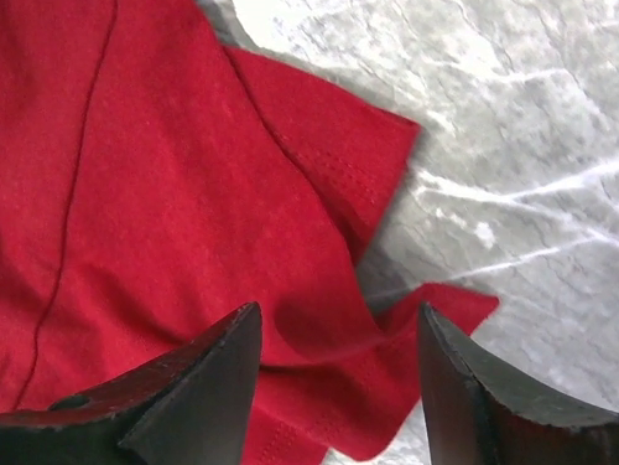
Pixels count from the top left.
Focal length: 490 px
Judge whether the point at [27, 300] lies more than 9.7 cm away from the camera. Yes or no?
yes
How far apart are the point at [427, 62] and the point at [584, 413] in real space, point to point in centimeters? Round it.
10 cm
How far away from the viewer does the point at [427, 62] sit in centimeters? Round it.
14 cm
